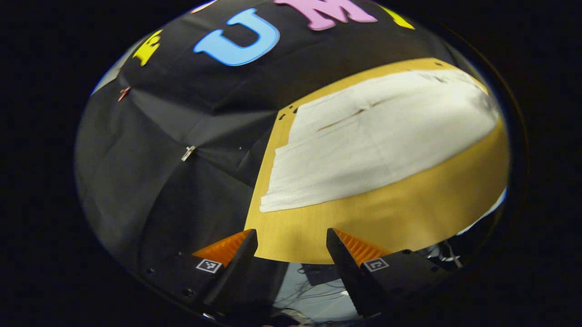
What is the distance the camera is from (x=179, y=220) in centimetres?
58.5

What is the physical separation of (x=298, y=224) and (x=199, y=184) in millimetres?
665

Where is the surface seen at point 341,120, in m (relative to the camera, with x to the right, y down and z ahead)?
(0.148, -0.156, 0.395)

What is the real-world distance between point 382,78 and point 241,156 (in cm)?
84.0

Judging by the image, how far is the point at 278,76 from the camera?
535 mm

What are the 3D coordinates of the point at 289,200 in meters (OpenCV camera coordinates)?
(-0.003, 0.093, 0.344)

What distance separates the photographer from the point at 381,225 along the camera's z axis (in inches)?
7.35

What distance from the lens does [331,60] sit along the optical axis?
445mm

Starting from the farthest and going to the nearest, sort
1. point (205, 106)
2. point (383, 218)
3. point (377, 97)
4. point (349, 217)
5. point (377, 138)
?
point (205, 106), point (377, 97), point (377, 138), point (349, 217), point (383, 218)

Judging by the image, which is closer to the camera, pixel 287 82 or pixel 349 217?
pixel 349 217

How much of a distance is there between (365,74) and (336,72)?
138 mm

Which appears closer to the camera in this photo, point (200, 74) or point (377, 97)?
point (377, 97)

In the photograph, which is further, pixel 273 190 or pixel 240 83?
pixel 240 83

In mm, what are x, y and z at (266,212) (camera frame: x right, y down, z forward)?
(-68, 141, 373)

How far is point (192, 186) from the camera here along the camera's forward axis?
666 millimetres

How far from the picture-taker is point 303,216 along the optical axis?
29.5 centimetres

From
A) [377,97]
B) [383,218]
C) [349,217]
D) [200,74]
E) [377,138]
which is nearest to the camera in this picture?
[383,218]

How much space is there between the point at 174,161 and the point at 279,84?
0.70 meters

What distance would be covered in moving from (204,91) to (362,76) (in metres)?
0.76

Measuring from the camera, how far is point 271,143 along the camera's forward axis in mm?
587

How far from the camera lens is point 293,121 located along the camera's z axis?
22.30 inches

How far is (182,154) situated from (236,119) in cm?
37.7

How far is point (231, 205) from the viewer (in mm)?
792
